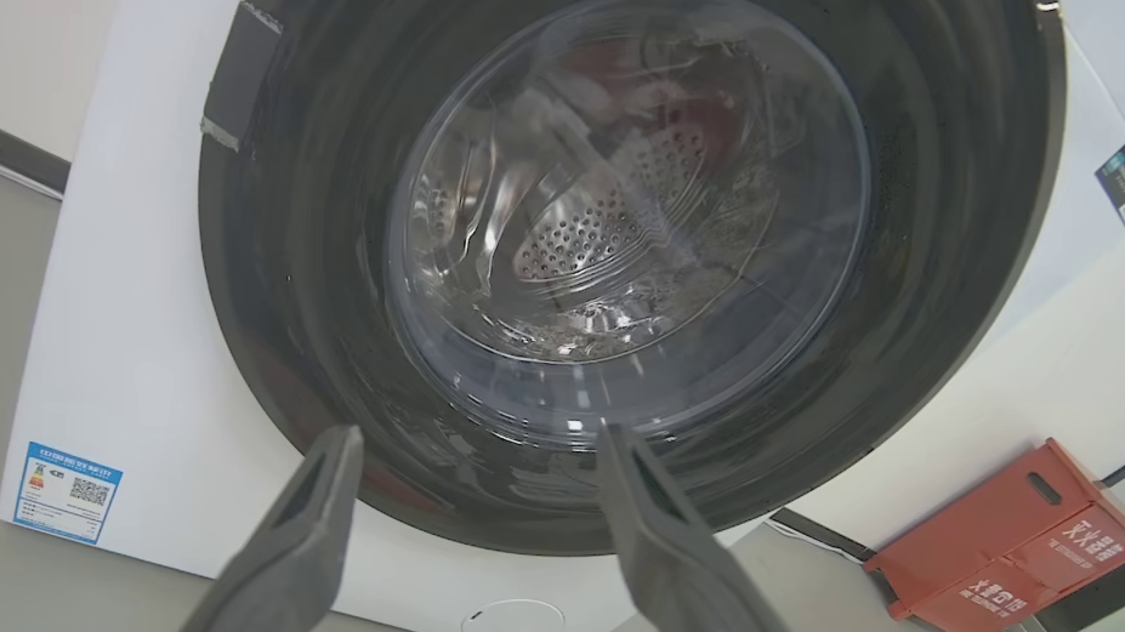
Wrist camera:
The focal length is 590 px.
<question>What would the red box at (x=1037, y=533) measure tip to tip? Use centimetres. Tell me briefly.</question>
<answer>The actual length of the red box at (x=1037, y=533) is close to 43cm.</answer>
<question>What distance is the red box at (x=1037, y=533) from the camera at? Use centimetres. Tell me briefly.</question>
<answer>From the viewpoint of this photo, the red box at (x=1037, y=533) is 103cm away.</answer>
